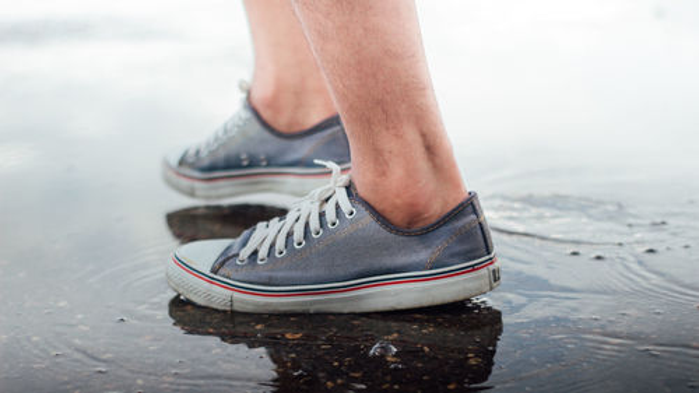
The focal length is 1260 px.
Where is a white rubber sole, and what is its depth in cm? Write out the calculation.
Position in the image: (337, 293)
Edge pixels: (178, 293), (499, 281)
Size in the image = √((499 − 178)² + (293 − 281)²) = 321 px
Physical size ≈ 27.8 cm
Distance = focal length × physical size / size in the image = 1260 × 27.8 / 321 = 109.1 cm
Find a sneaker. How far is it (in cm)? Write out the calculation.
Position in the image: (340, 260)
Edge pixels: (167, 272), (491, 249)
Size in the image = √((491 − 167)² + (272 − 249)²) = 325 px
Physical size ≈ 28.2 cm
Distance = focal length × physical size / size in the image = 1260 × 28.2 / 325 = 109.3 cm
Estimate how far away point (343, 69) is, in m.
1.044
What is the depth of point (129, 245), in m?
1.305
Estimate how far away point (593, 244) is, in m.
1.221
